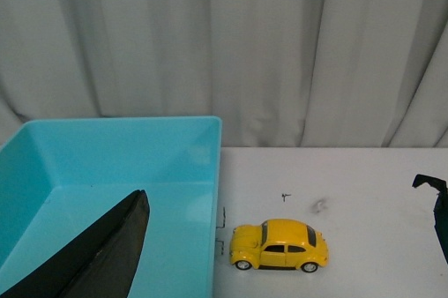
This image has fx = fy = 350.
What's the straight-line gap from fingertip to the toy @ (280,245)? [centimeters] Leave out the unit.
28.2
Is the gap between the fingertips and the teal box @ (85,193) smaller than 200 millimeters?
No.
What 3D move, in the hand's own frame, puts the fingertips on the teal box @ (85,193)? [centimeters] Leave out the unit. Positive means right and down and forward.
[-23.0, 24.9, 27.6]
